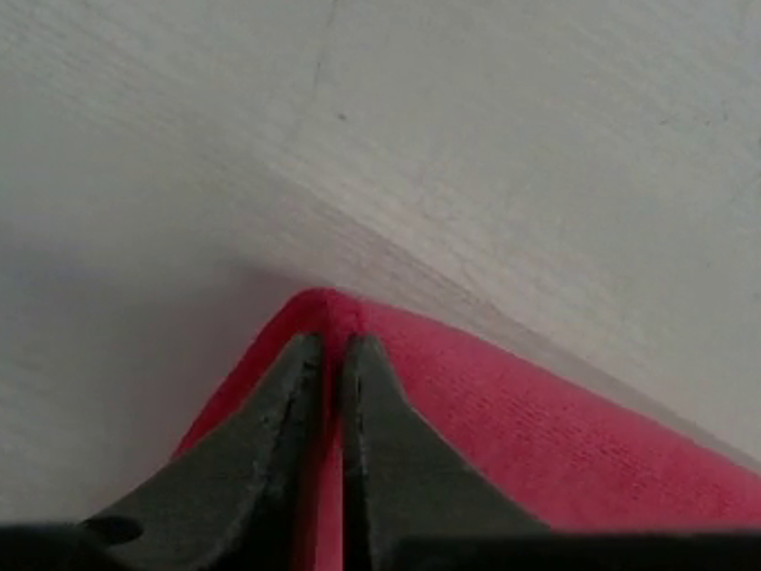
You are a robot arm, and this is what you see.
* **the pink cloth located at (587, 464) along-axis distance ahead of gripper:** 11 millimeters
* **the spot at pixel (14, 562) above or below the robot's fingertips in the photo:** below
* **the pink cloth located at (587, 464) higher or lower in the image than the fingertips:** lower
